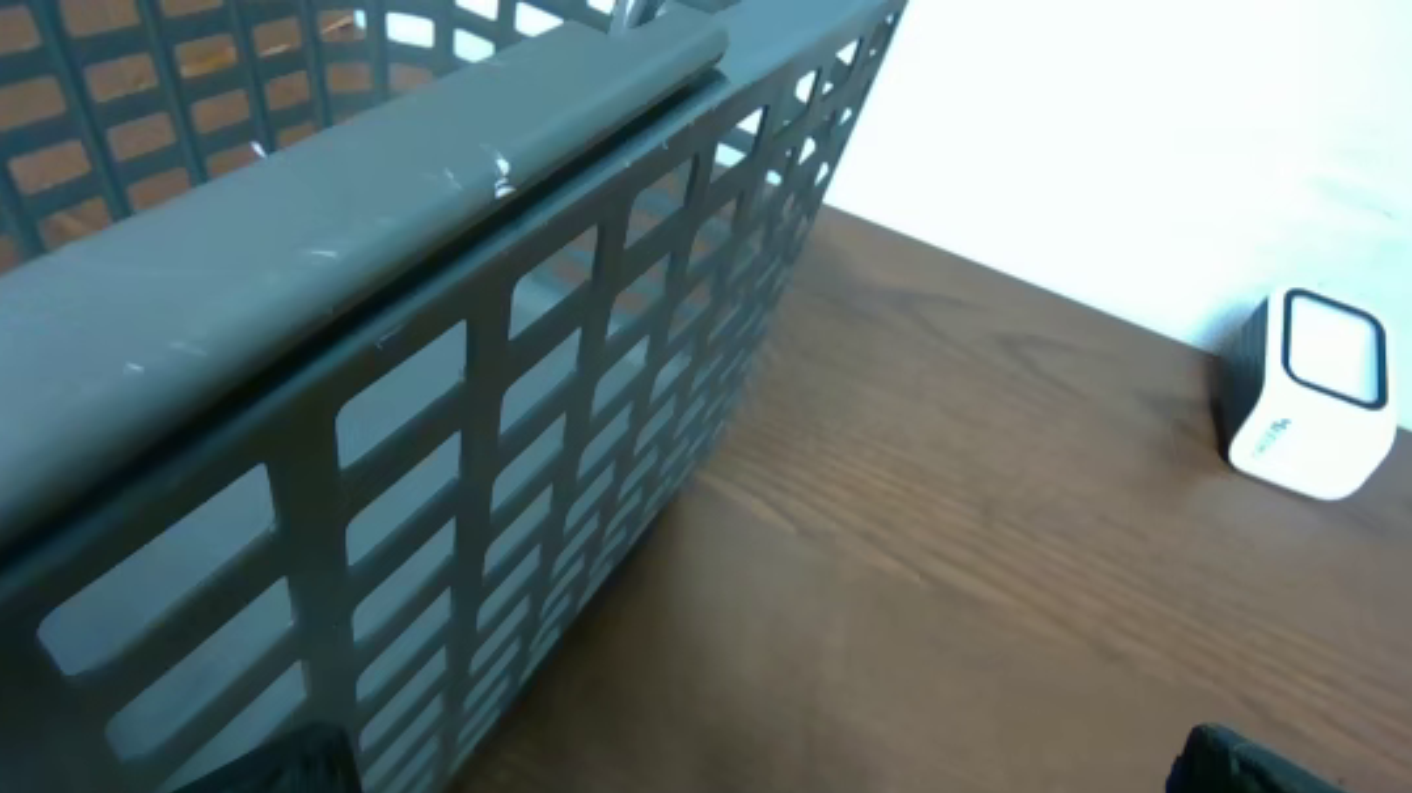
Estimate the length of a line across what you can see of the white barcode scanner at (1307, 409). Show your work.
Real size ~ 13.4 cm
Opposite edges: (1307, 291), (1307, 493)
Size in the image = 493 - 291 = 202 px
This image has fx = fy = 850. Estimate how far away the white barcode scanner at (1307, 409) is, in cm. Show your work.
Depth = focal length * real size / size in the image = 850 * 13.4 / 202 = 56.4 cm
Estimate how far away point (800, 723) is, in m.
0.355
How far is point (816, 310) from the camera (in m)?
0.564
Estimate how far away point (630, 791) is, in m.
0.319
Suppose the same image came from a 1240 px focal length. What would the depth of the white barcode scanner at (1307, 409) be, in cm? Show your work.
Depth = focal length * real size / size in the image = 1240 * 13.4 / 202 = 82.3 cm
